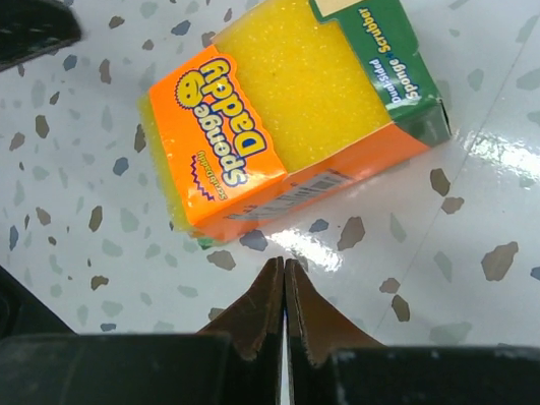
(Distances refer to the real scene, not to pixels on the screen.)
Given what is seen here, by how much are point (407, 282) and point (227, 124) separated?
117mm

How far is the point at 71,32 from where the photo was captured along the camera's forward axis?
16.8cm

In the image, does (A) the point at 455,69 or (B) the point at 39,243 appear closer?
(A) the point at 455,69

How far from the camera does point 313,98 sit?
6.03 inches

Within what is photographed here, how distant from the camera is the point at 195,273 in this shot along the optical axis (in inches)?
10.16

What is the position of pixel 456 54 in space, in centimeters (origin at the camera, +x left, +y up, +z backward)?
(-9.0, 7.2, -19.1)

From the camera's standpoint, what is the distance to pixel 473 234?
0.606 feet

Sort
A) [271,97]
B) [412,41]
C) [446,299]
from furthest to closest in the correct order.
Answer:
[446,299] > [271,97] > [412,41]

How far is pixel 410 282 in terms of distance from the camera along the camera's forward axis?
0.197 meters

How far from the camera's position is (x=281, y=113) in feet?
0.522

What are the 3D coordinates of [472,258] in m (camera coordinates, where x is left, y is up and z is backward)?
(-0.096, -0.027, -0.184)

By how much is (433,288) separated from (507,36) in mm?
123

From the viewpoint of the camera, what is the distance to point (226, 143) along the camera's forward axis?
6.68 inches

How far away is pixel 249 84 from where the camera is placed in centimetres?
16.7

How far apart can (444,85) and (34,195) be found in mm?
318

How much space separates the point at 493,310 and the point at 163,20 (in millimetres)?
266

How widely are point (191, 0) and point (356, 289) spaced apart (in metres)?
0.210

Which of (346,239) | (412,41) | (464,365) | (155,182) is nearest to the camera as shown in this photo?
(464,365)

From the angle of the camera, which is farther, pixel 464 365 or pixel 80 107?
pixel 80 107

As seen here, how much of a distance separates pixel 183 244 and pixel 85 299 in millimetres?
103

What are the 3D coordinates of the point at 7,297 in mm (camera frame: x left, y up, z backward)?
(218, -79, -336)

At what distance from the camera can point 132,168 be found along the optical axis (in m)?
0.286

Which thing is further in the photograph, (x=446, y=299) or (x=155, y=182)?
(x=155, y=182)
